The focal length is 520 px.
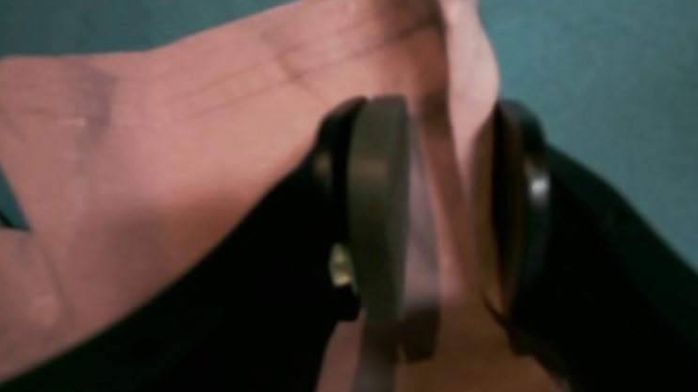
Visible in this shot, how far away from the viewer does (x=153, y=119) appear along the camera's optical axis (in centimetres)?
16.0

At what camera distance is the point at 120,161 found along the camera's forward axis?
0.544 feet

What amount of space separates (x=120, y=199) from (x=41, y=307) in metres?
0.041

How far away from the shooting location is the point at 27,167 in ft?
0.574

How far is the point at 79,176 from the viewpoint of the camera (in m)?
0.169

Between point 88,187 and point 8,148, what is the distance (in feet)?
0.097

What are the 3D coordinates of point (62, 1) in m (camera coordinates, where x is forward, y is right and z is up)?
(0.168, -0.084, 0.058)

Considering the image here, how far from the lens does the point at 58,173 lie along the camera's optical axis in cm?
17.1

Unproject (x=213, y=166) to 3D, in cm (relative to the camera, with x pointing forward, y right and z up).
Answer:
(15.5, -3.7, 0.9)

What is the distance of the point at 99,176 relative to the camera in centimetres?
16.8

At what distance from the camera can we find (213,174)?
0.155m

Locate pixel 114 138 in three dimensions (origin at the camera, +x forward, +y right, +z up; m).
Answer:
(0.165, -0.067, 0.017)

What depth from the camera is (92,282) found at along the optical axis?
170 millimetres

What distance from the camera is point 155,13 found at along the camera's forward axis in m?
0.153

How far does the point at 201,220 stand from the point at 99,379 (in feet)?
0.333
